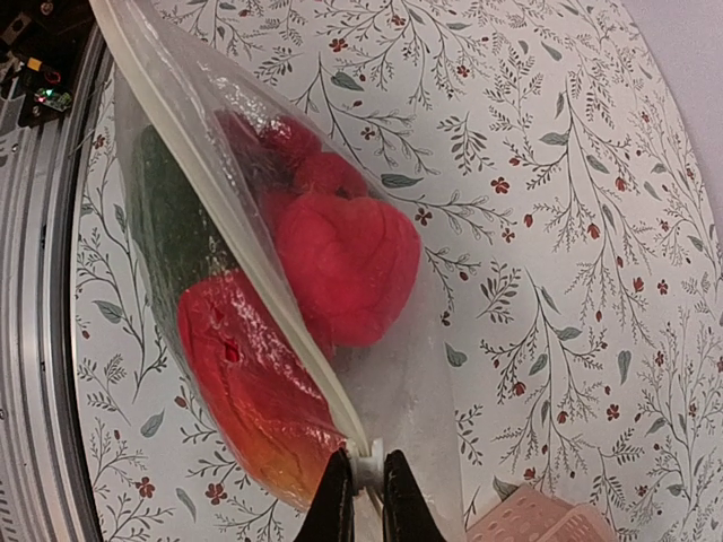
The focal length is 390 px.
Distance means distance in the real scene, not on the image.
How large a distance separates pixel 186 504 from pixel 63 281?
0.729 feet

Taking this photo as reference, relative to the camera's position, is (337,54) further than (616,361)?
Yes

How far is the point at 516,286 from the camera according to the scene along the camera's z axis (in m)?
0.302

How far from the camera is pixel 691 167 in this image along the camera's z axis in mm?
355

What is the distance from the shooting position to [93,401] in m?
0.253

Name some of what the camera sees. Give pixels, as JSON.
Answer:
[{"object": "whitish zipper", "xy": [236, 243]}]

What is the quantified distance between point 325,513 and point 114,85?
421 millimetres

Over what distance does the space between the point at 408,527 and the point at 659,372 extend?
38.0 centimetres

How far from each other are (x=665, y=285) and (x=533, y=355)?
0.187 meters

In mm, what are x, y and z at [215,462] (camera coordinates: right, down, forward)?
(-113, 149, 255)

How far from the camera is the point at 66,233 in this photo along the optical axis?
28.5cm

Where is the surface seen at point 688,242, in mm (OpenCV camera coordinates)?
(374, -30, 332)

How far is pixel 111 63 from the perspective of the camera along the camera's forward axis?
0.313m

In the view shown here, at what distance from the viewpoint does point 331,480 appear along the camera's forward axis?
0.251 feet

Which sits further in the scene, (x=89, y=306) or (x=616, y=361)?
(x=616, y=361)

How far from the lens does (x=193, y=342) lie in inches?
4.67

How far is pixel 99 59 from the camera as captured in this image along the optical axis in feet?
1.065
